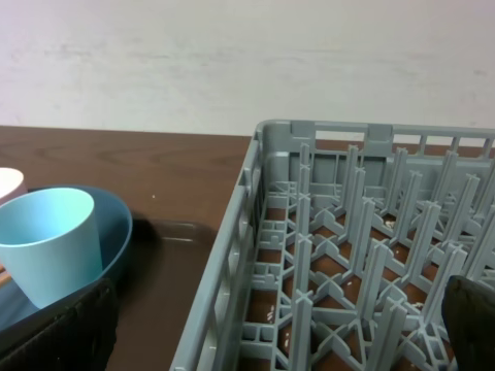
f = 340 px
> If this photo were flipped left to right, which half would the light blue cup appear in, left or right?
right
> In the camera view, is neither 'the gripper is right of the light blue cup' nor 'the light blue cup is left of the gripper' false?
yes
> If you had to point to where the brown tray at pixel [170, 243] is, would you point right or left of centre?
left
